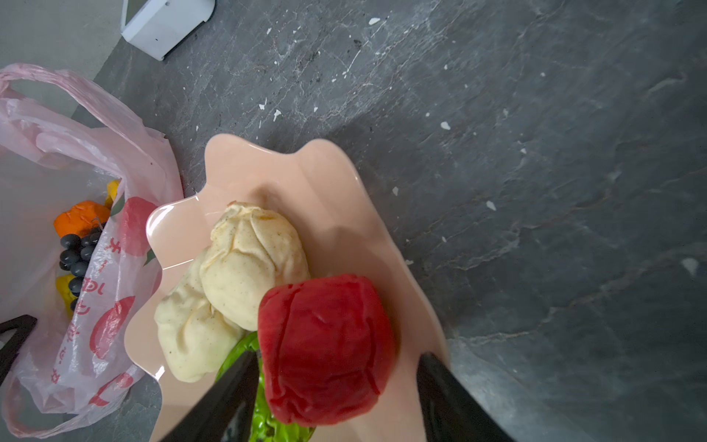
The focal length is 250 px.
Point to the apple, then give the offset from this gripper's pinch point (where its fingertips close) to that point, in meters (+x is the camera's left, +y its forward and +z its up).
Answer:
(325, 344), offset (0.004, 0.010, 0.002)

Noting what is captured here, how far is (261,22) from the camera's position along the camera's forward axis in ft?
0.873

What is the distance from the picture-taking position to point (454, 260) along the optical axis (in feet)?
0.510

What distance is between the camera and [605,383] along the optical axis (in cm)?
11.9

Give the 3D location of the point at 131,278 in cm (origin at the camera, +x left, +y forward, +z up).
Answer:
(19.2, 23.1, -5.0)

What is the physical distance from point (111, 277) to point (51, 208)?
0.232m

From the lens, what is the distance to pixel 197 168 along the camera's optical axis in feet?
0.993

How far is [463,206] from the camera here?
0.510 feet

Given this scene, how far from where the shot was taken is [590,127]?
0.129 m

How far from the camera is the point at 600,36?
0.427 feet

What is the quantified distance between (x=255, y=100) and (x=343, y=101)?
0.110 m

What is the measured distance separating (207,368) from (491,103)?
0.250 meters

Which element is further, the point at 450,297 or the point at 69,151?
the point at 69,151

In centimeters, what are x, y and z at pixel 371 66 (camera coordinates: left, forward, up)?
(-2.6, 19.6, 11.5)

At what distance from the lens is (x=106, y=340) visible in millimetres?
229

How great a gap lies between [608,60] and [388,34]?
0.132 meters

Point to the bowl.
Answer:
(336, 183)

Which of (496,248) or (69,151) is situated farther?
(69,151)
